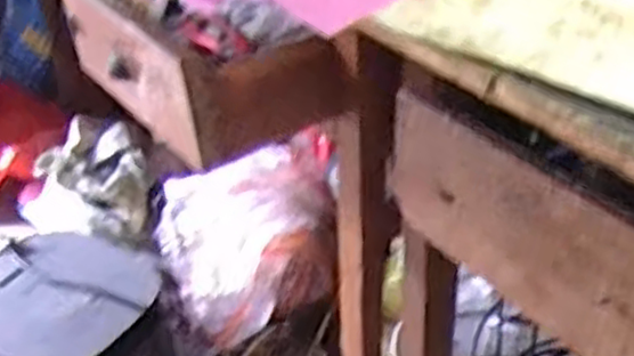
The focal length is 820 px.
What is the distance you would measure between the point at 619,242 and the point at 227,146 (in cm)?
41.2

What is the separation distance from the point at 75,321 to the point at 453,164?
0.767 metres

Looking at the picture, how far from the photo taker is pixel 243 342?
1306 millimetres

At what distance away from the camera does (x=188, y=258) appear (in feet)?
4.306

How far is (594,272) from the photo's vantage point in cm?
55.0

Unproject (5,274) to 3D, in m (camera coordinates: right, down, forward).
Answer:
(-0.469, 0.145, 1.250)

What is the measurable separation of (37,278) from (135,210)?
0.225 m

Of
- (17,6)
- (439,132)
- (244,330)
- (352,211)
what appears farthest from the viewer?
(17,6)

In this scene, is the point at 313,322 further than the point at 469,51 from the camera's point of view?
Yes

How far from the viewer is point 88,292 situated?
120.8 centimetres

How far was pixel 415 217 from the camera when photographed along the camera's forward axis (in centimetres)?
72.6

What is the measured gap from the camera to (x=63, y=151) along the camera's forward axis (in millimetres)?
1517

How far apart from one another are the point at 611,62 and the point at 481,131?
110mm

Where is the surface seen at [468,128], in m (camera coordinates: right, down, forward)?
(0.114, -0.037, 0.621)

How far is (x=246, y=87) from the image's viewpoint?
77.9 cm

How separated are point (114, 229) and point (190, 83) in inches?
28.92

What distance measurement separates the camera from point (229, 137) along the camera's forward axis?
81.0cm

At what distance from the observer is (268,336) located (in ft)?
4.322

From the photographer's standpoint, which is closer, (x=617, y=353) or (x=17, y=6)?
(x=617, y=353)

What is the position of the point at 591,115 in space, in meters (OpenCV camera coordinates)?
(0.162, -0.037, 0.483)

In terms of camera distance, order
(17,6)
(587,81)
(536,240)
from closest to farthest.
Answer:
(587,81)
(536,240)
(17,6)

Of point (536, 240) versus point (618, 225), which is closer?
point (618, 225)

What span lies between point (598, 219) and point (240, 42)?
1.339 ft
